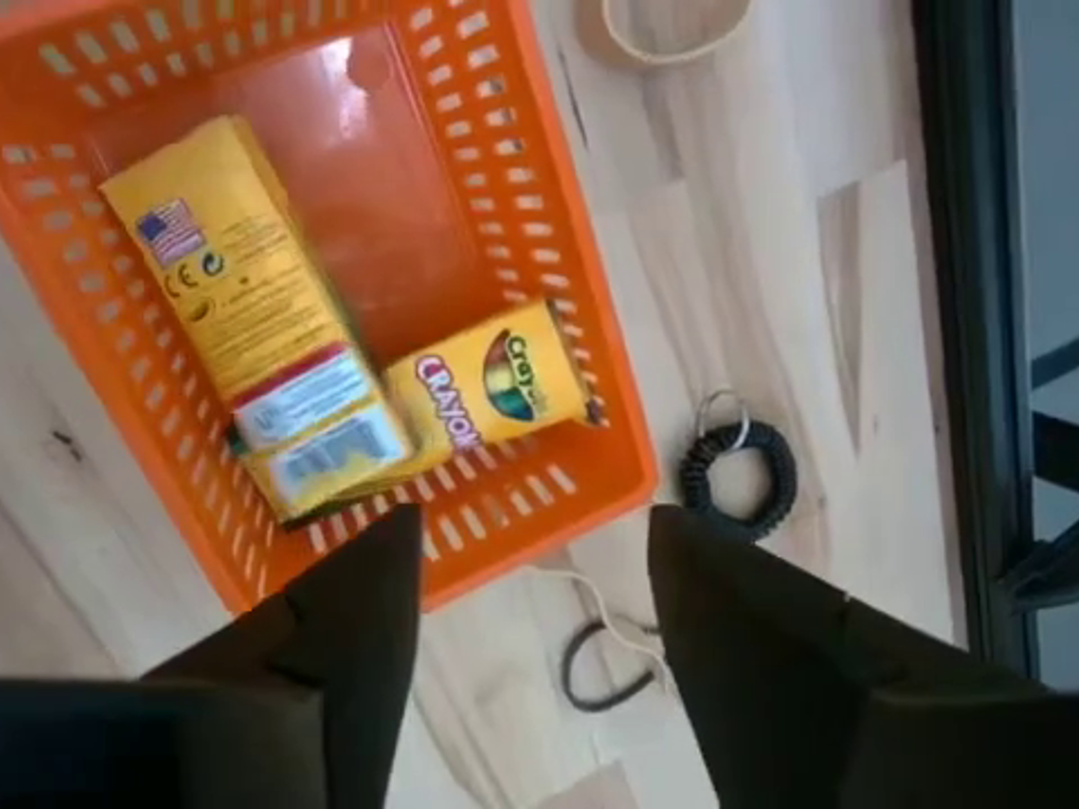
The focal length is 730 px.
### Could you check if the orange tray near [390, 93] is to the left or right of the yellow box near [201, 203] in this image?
right

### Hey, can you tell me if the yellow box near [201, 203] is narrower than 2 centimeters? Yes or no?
no

